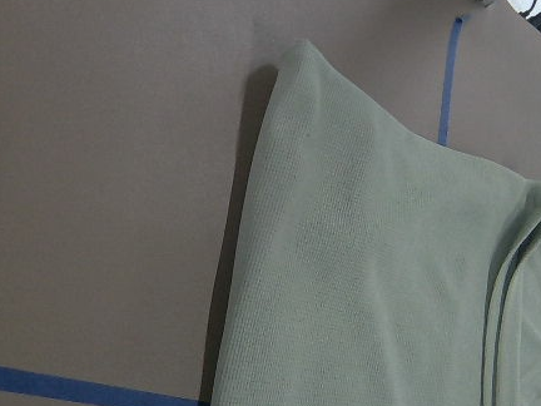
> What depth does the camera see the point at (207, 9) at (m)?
0.351 m
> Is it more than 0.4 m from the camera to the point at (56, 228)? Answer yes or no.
No
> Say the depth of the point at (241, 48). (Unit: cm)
36.3 cm
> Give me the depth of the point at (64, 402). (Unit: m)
0.264 m
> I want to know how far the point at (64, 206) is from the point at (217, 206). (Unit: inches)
3.4 in
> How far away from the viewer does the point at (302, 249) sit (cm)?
36.3 cm
